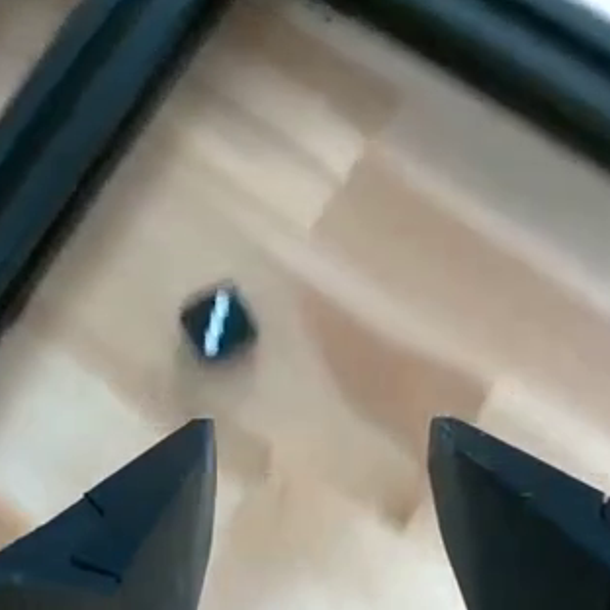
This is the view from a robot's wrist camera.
Q: What does the small black die @ x=217, y=325 measure across? Use centimetres. Reply in plain English.
A: Around 1.4 centimeters, I'd say.
